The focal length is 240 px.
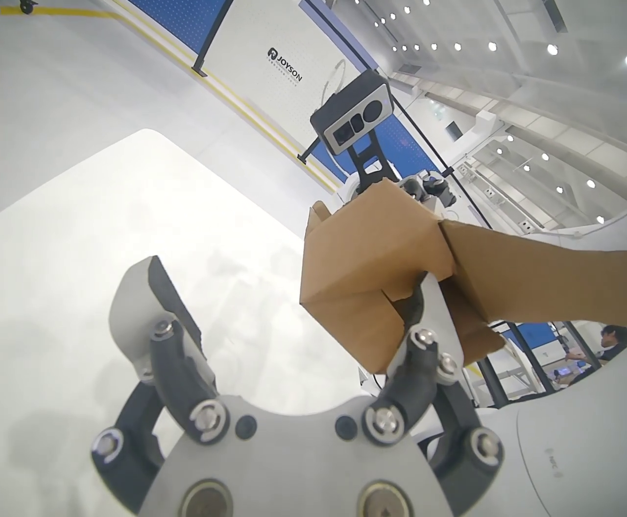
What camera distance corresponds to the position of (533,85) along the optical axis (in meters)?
3.739

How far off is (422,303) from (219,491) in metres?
0.093

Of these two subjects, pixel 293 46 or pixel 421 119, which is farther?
pixel 421 119

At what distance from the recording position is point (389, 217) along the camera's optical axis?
0.126 meters

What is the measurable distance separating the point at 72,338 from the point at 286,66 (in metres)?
2.918

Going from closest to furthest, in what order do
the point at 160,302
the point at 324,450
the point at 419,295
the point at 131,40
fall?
the point at 324,450 < the point at 160,302 < the point at 419,295 < the point at 131,40

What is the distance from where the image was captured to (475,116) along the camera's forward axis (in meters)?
4.532

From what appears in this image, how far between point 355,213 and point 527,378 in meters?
3.299

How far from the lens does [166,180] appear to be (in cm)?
41.1

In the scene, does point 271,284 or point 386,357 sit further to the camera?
point 271,284

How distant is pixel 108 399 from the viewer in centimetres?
20.7

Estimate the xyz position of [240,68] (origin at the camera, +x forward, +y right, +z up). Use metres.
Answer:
(2.335, -0.609, 2.010)

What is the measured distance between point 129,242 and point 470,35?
654.0cm

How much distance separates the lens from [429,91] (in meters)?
5.181

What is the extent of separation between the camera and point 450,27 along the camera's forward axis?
4.126 metres

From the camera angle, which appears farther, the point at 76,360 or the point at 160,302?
the point at 76,360

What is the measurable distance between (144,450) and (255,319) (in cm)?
32.6

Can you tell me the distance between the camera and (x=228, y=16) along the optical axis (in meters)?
2.041

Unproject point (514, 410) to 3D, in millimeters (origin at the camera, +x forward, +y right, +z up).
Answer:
(389, 388, -266)

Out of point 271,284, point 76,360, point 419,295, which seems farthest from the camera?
point 271,284

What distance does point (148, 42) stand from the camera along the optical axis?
2.019m

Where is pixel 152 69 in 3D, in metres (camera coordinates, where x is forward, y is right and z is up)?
(1.806, -1.211, 1.594)

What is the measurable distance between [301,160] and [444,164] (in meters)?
1.767
